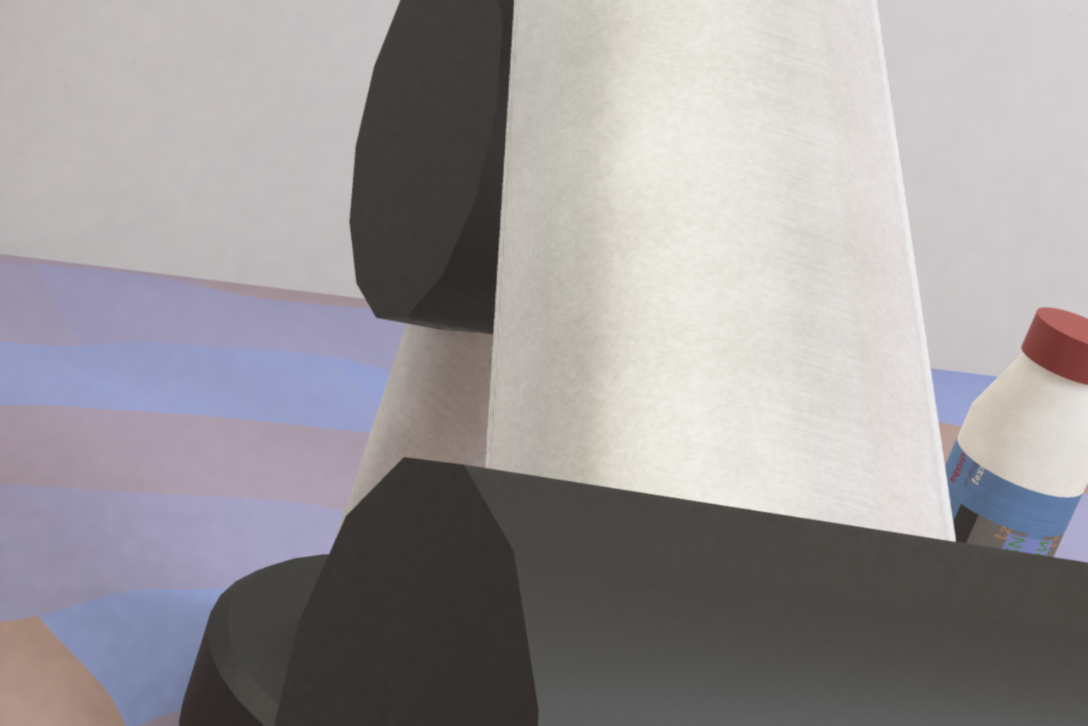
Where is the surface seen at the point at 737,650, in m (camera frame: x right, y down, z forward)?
(0.021, 0.031, 0.237)

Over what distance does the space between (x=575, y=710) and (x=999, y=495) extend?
503 mm

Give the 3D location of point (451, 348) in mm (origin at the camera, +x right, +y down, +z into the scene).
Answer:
(-21, -3, 500)

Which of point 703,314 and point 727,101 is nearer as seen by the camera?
point 703,314

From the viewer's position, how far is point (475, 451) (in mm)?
501

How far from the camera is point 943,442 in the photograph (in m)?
0.942

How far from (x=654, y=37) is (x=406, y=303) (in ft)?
0.481

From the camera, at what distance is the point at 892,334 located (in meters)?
0.311

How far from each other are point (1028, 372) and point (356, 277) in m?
0.276

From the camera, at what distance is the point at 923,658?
0.816ft

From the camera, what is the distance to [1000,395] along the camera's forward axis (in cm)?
70.9

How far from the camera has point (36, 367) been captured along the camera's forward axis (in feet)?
2.363

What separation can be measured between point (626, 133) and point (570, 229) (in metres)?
0.019

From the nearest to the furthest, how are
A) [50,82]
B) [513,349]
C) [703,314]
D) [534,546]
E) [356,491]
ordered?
[534,546] < [703,314] < [513,349] < [356,491] < [50,82]

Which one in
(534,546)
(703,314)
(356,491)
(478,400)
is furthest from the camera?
(356,491)

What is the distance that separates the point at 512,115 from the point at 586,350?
0.077 m

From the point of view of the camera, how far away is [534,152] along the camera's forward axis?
0.348 m

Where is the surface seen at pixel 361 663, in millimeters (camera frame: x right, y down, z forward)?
(-22, 36, 268)

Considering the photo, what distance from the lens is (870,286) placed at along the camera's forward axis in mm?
314

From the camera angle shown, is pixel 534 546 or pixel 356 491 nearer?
pixel 534 546

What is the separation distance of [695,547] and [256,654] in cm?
30.1

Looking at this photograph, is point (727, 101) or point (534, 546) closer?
point (534, 546)

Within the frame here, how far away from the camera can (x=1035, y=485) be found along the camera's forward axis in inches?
27.65
